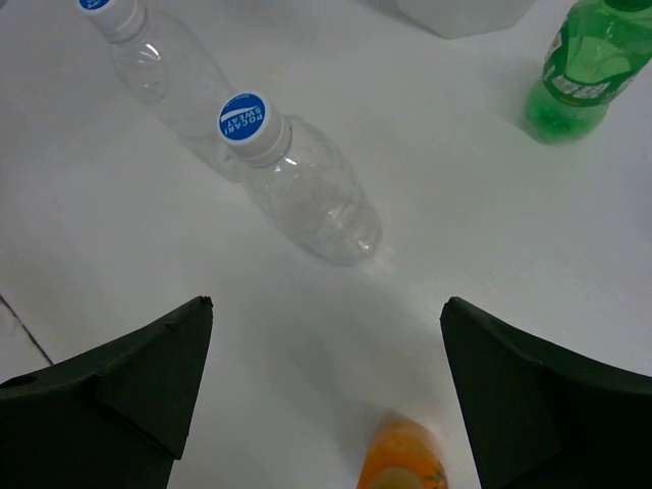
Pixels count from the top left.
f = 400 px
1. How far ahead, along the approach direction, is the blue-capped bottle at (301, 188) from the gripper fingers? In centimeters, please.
Roughly 9.4 centimeters ahead of the tips.
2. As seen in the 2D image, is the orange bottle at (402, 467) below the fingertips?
Yes.
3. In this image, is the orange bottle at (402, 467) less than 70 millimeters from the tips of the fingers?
no
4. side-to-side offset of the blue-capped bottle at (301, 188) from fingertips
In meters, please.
0.015 meters left, more or less.
